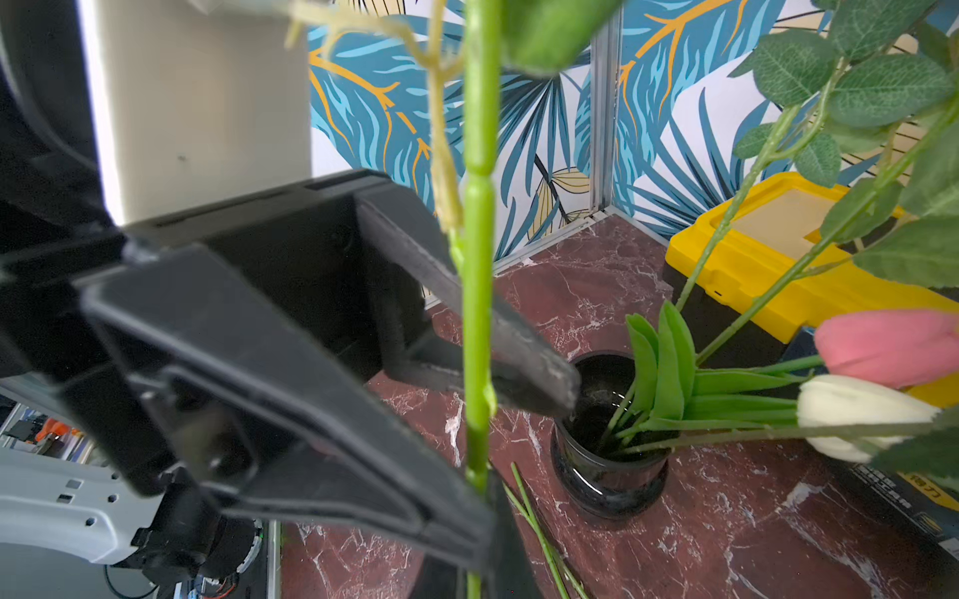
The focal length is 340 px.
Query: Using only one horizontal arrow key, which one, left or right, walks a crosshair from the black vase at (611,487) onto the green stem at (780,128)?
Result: Right
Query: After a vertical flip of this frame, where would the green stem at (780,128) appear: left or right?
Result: Right
